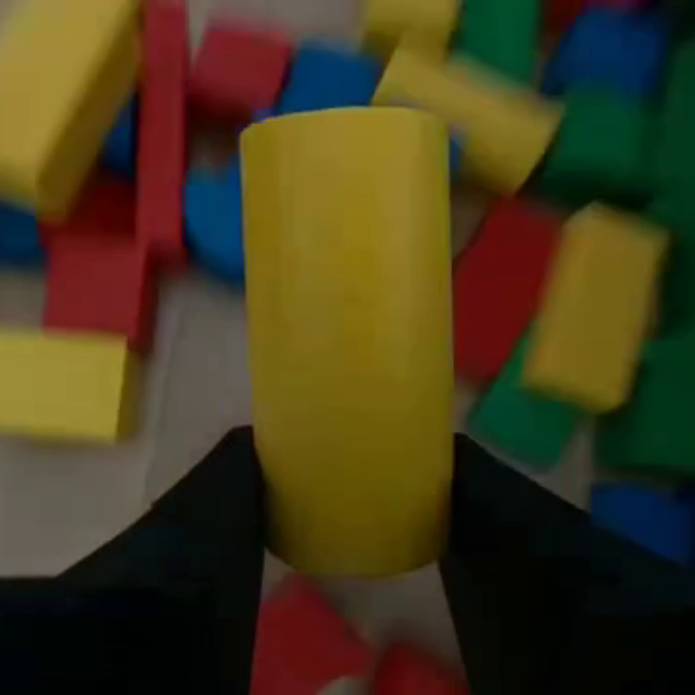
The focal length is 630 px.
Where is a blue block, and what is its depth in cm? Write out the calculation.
Pixel: (611, 51)
Edge pixels: (556, 50), (662, 55)
Size in pixels = √((662 − 556)² + (55 − 50)²) = 106 px
True size ≈ 3.6 cm
Depth = focal length × true size ÷ size in pixels = 630 × 3.6 ÷ 106 = 21.4 cm
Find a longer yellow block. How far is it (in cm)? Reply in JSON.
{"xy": [53, 78], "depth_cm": 16.9}
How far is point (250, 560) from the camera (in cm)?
8.4
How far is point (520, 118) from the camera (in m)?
0.212
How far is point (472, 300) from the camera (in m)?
0.213
